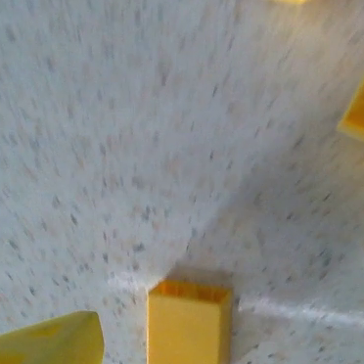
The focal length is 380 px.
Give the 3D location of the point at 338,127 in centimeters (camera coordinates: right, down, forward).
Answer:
(5.6, -2.0, 13.3)

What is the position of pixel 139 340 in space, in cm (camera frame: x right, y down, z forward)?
(-1.9, 7.3, 17.7)

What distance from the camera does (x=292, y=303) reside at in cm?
14.8

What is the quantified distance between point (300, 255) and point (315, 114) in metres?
0.06

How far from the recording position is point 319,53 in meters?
0.13

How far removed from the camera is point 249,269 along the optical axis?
0.15 metres

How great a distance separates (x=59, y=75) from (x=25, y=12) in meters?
0.03

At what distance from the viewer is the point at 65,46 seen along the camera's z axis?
17.0 centimetres

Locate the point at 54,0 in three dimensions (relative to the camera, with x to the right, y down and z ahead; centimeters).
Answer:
(-5.3, -7.7, 16.9)

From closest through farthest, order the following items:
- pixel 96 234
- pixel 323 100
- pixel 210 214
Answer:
pixel 323 100 → pixel 210 214 → pixel 96 234

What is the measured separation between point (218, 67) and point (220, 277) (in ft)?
0.28

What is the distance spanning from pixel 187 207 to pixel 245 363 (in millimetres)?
71

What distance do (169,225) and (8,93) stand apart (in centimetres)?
9.6

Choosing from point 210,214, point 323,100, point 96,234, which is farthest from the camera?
point 96,234

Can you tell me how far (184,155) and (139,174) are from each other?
0.073 feet

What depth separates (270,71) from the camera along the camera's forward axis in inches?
5.50

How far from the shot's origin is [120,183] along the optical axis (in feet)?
0.56

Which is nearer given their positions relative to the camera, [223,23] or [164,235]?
[223,23]

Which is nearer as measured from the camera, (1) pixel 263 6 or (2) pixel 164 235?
(1) pixel 263 6

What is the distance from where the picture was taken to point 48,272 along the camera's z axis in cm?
19.1

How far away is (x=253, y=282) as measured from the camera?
15.3cm

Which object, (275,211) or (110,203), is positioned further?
(110,203)

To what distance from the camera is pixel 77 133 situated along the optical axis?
17.4cm
